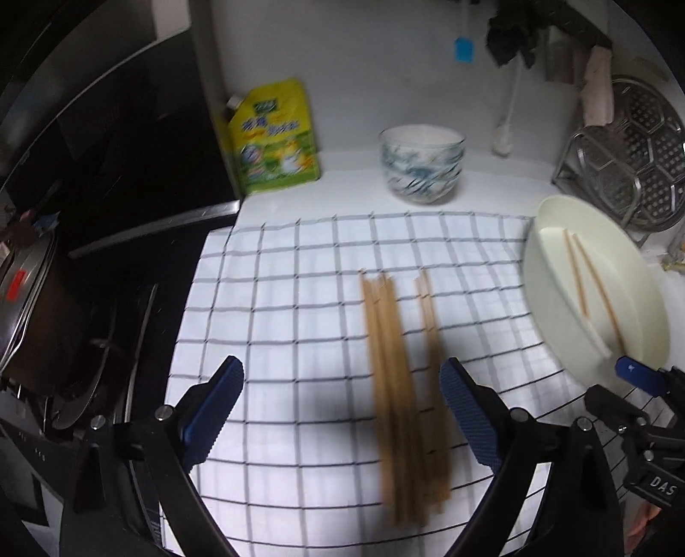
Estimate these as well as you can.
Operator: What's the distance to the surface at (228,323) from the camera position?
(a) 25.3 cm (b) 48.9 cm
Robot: a
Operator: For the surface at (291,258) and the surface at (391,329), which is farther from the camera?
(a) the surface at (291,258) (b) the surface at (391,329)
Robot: a
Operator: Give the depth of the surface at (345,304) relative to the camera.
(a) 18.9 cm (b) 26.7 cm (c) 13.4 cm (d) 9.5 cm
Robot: b
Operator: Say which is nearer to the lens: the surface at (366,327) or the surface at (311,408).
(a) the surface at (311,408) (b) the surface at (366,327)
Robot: a
